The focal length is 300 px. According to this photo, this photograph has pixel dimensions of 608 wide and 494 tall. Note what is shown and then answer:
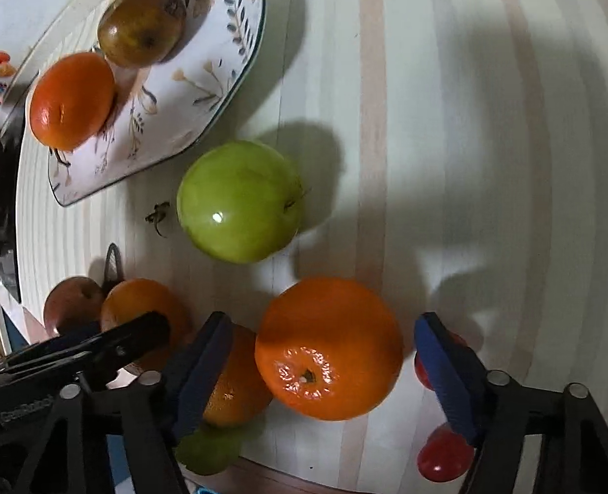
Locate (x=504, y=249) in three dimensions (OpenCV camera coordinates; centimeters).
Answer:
(8.9, 0.2, 11.5)

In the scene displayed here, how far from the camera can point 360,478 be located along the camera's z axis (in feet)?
0.489

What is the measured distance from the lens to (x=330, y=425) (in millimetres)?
154

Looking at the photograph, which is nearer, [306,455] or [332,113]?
[332,113]

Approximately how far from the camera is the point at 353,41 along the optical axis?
0.132m

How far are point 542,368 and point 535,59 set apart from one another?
0.157m

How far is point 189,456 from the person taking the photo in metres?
0.138

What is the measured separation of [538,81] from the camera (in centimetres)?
9.8

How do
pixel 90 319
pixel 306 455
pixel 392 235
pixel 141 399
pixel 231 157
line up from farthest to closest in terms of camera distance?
pixel 90 319, pixel 306 455, pixel 392 235, pixel 231 157, pixel 141 399

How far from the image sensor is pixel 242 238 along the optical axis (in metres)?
0.115

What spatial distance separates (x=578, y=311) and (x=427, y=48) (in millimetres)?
152

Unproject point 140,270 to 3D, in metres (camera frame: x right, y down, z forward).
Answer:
(-0.124, 0.018, 0.204)

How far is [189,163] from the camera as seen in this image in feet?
0.583

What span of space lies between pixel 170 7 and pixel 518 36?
8.18 inches

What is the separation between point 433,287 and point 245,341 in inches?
3.62

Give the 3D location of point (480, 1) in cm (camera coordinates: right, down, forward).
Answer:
(9.3, -13.3, 10.2)

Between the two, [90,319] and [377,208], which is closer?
[377,208]

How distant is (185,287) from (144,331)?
5.6 cm

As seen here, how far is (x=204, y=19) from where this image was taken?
0.521 ft

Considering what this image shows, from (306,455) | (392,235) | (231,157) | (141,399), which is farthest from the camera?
(306,455)

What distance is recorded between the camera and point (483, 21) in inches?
4.08

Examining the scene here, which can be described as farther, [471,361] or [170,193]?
[170,193]

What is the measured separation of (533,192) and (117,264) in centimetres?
28.4
